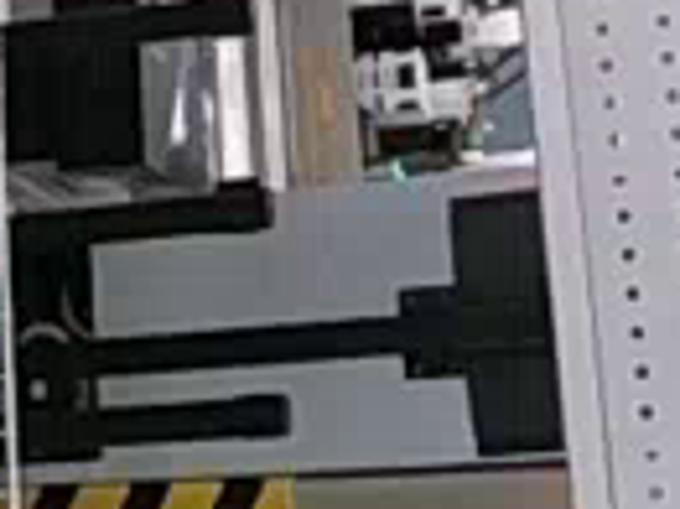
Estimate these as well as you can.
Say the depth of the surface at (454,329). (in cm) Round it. approximately 137 centimeters
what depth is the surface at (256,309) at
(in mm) approximately 2270 millimeters
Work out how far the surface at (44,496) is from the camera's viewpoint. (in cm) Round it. approximately 219 centimeters
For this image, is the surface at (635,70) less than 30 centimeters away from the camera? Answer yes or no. no
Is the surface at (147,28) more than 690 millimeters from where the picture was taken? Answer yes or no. yes
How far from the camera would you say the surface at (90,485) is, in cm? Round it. approximately 221 centimeters
